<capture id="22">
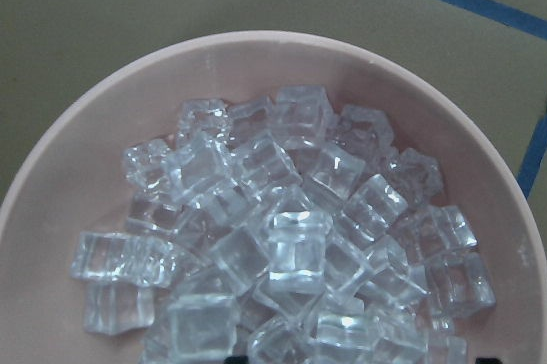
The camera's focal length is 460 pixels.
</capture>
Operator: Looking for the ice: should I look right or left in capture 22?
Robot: left
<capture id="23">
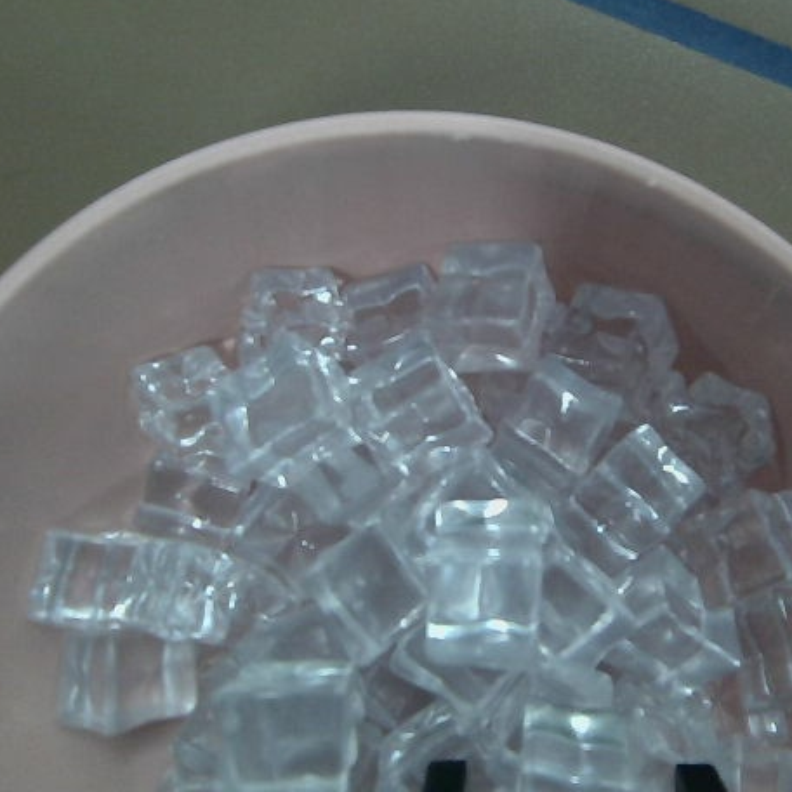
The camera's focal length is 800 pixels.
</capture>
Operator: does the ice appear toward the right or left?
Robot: left
